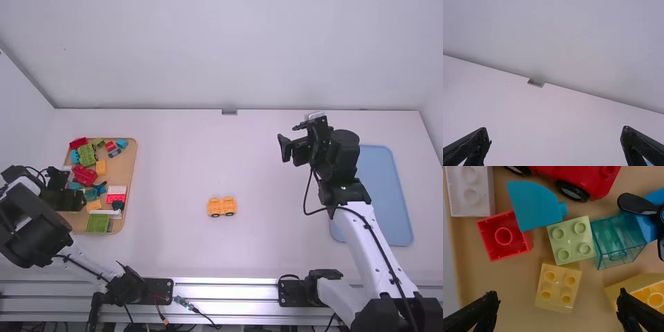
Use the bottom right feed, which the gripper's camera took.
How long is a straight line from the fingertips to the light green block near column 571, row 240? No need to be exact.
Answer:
Approximately 4 cm
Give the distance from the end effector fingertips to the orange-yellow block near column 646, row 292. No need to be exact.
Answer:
Approximately 7 cm
